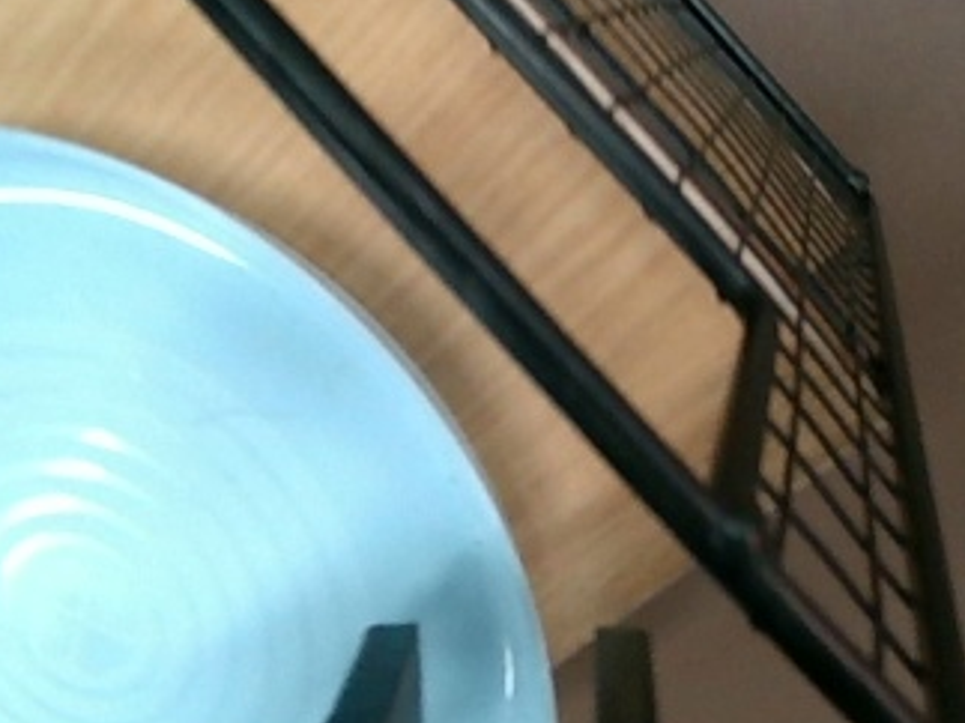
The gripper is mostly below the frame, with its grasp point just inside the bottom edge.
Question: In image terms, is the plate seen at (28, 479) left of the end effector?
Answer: yes

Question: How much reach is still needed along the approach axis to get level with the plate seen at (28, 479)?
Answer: ~34 millimeters

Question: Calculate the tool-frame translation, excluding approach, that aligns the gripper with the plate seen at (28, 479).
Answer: 84 millimeters to the left, then 23 millimeters up

